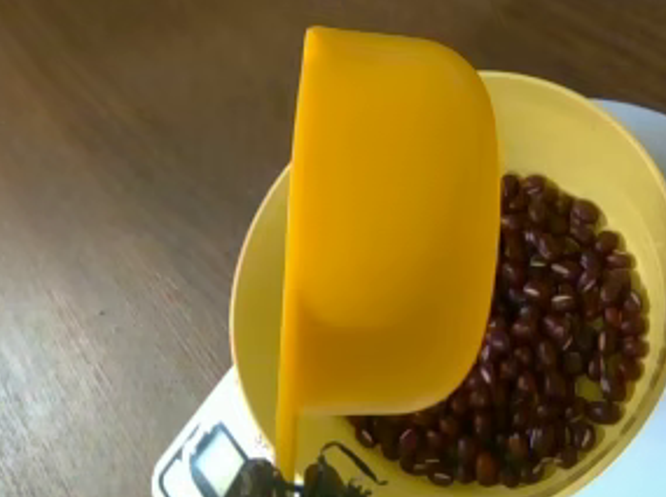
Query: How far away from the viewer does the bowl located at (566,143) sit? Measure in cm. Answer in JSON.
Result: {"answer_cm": 20.5}
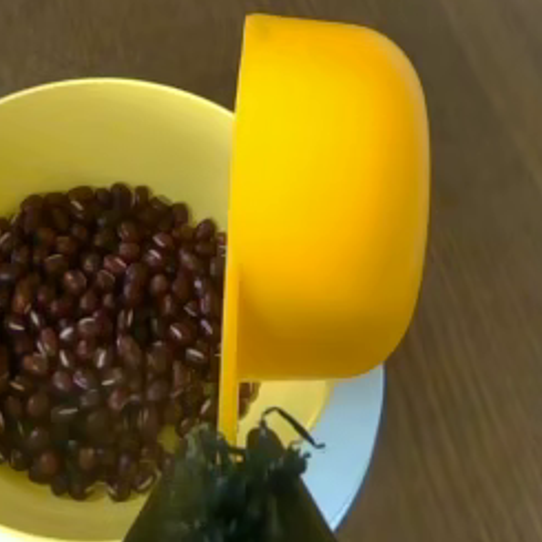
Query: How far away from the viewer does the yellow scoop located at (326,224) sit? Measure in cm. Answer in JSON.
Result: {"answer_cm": 10.1}
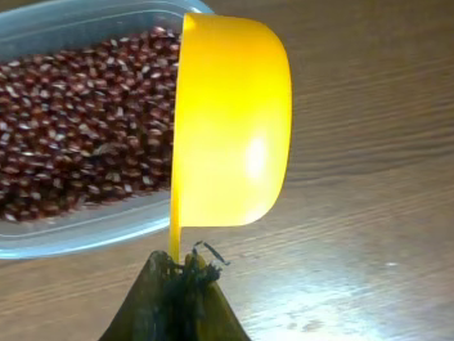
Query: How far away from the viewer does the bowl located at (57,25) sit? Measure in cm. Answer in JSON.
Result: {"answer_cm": 21.0}
